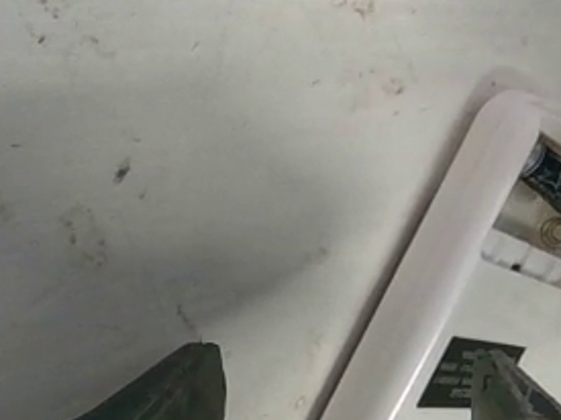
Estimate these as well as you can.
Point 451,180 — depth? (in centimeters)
17.5 centimeters
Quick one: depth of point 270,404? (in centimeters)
17.9 centimeters
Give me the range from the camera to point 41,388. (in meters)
0.138 meters
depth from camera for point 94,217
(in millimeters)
132 millimeters
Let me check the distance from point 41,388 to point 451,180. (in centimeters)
8.7 centimeters
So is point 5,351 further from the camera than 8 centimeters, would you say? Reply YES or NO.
YES
